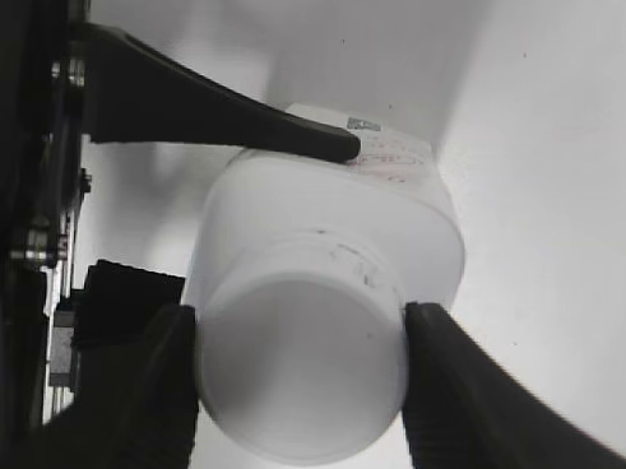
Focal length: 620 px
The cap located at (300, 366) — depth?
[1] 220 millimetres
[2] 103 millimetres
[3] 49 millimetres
[2]
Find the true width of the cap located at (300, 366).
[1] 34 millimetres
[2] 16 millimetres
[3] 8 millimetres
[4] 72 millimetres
[1]
